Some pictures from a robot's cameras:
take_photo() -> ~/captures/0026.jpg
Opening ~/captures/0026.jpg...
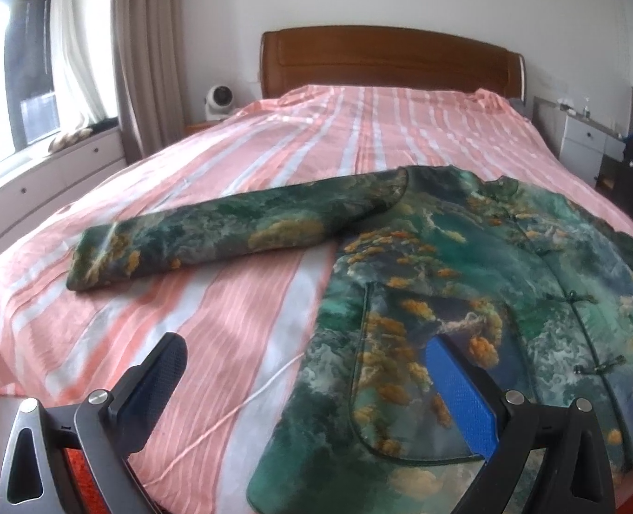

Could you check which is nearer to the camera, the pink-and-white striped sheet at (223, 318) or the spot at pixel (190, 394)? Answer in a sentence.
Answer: The closer one is the spot at pixel (190, 394).
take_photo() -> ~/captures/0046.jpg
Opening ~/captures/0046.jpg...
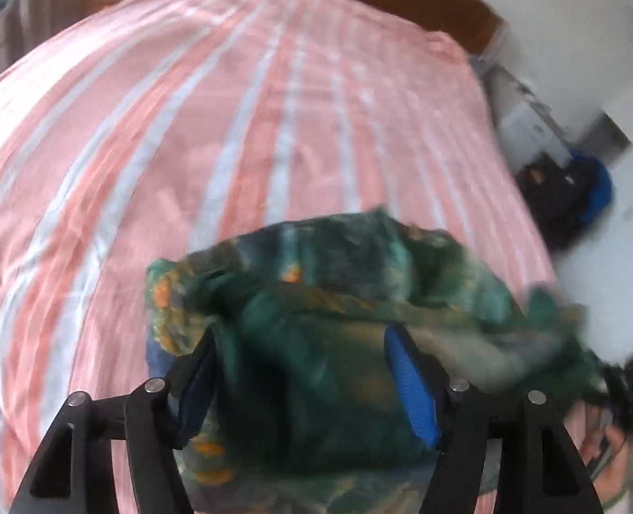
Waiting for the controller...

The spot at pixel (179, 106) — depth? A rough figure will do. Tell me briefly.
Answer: Maybe 37 centimeters.
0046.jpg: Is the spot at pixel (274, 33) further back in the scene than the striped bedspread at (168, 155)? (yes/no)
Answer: Yes.
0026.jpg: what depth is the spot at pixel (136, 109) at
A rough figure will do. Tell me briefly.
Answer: 145 centimeters from the camera.
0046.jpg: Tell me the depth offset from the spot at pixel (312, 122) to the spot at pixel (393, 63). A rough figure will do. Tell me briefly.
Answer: by 43 centimeters
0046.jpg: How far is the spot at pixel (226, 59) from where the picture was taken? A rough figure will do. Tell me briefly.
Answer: Maybe 50 centimeters.
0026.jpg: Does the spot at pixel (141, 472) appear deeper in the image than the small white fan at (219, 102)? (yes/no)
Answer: No.
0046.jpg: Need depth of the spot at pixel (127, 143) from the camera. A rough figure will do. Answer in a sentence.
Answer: The depth is 30 centimeters.
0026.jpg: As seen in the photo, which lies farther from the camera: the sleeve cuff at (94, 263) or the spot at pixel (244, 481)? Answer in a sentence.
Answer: The sleeve cuff at (94, 263) is further away.
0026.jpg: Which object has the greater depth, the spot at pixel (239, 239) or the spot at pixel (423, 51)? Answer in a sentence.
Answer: I'd go with the spot at pixel (423, 51).
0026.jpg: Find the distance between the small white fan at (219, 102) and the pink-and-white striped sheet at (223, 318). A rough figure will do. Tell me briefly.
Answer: 200 centimeters or so.
